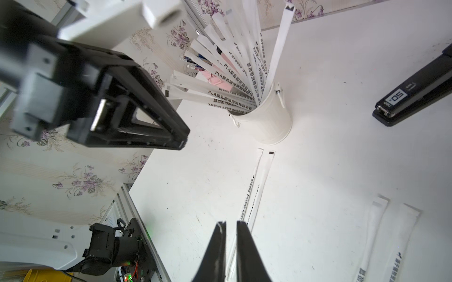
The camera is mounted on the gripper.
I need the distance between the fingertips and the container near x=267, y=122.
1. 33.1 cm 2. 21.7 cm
2. 21.7 cm
